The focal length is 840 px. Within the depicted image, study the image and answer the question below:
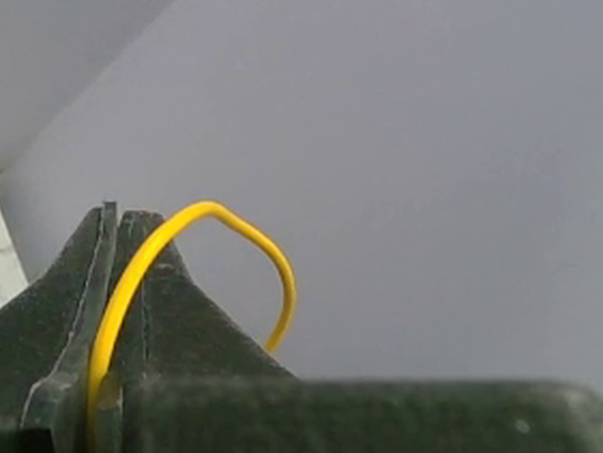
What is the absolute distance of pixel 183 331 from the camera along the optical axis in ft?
0.298

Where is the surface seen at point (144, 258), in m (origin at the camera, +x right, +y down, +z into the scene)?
(-0.021, 0.004, 0.113)

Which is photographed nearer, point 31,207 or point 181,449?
point 181,449

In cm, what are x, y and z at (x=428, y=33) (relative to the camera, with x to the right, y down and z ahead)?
(11.0, -17.1, 75.3)

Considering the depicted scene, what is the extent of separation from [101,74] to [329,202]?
328 mm

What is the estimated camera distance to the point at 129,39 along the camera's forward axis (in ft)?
3.001

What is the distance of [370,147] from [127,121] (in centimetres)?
29.6

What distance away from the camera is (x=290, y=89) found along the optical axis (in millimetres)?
822

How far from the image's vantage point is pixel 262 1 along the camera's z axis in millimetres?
836

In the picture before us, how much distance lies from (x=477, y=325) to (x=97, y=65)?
493 mm

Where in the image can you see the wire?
(230,220)

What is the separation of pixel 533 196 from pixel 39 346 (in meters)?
0.664

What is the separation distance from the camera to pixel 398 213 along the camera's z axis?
771 mm

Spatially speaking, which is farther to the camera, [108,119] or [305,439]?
[108,119]

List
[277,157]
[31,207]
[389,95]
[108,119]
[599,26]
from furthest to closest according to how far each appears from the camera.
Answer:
[31,207], [108,119], [277,157], [389,95], [599,26]

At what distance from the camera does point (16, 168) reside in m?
1.018

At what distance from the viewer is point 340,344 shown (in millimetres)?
800

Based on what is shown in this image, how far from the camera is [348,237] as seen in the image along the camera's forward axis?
2.609ft
